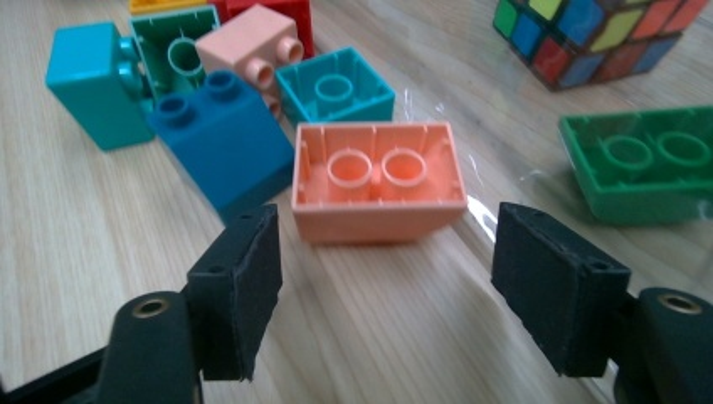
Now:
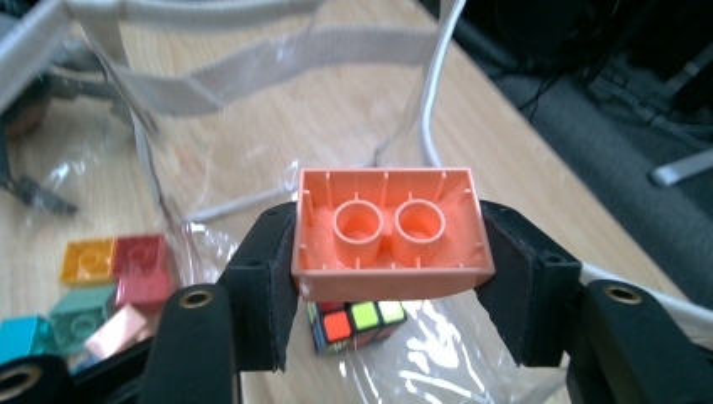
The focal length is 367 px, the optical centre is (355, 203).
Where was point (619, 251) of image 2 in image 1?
out of view
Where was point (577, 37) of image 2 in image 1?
out of view
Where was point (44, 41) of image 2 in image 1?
moved
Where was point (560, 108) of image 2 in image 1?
hidden
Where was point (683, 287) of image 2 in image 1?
out of view
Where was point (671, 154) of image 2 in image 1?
out of view
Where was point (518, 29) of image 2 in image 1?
out of view
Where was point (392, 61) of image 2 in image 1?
out of view
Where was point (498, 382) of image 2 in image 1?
out of view
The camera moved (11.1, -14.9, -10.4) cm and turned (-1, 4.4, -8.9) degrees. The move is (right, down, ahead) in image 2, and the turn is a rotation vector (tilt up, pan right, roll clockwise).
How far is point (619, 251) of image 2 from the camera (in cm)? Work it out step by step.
Match in image 1: out of view, so can't triangulate
Estimated depth ≈ 36.5 cm
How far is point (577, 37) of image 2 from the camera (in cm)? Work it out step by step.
Match in image 1: out of view, so can't triangulate
Estimated depth ≈ 154.7 cm
